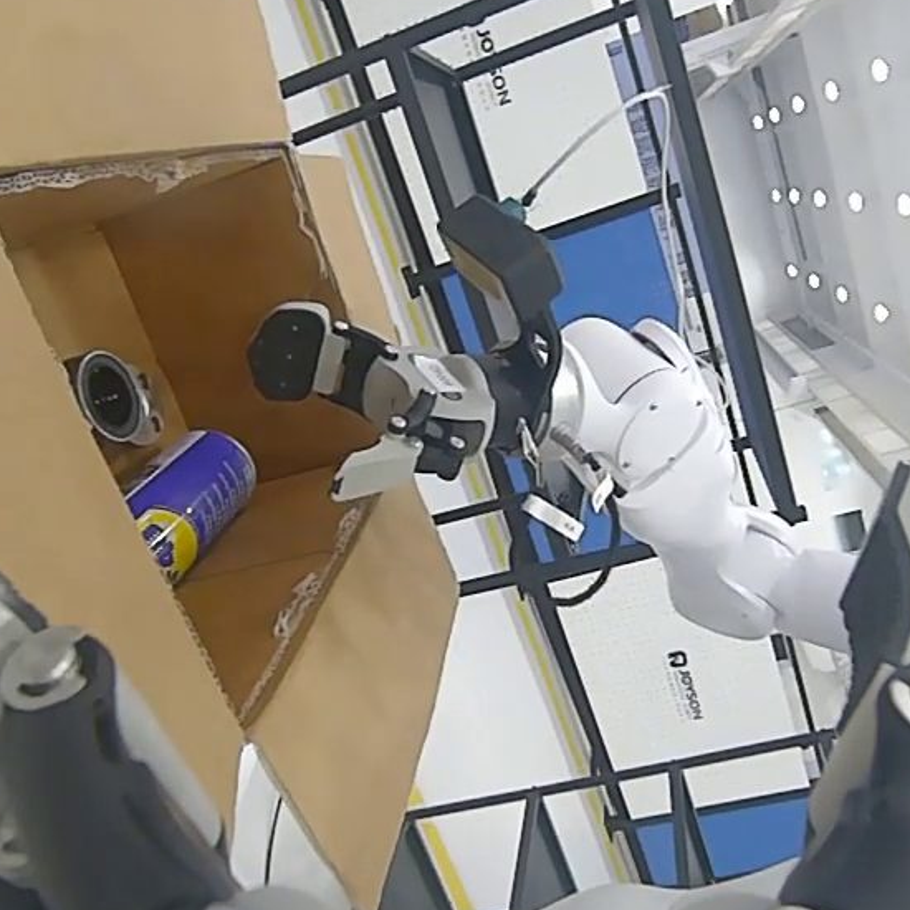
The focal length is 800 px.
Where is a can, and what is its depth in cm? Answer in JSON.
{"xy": [192, 495], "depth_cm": 48.2}
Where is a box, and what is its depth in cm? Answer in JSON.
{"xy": [111, 45], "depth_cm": 33.5}
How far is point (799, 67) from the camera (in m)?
6.015
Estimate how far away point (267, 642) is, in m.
0.382
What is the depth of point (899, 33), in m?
5.226
